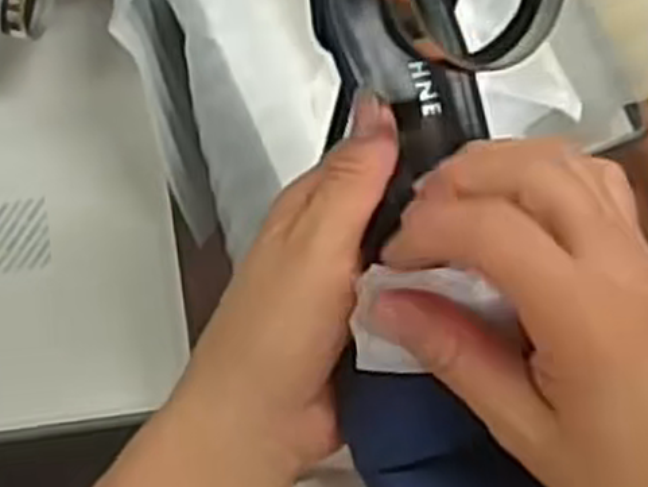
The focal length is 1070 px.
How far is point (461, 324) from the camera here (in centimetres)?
32.5

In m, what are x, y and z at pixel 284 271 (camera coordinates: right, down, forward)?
(-0.013, 0.009, 0.350)

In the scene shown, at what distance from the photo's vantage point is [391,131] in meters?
0.364

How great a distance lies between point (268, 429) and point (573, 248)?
11.3 cm

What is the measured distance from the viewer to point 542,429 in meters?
0.327

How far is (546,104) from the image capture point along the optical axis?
545 mm

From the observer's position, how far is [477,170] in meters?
0.332

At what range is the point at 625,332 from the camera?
0.307 m

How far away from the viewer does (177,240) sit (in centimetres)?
57.9

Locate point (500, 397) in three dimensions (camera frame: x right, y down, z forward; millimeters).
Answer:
(51, 45, 329)

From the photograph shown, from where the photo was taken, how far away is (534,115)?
0.555 meters

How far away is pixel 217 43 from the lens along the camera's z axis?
1.668ft

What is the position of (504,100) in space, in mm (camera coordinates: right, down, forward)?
(90, -73, 557)
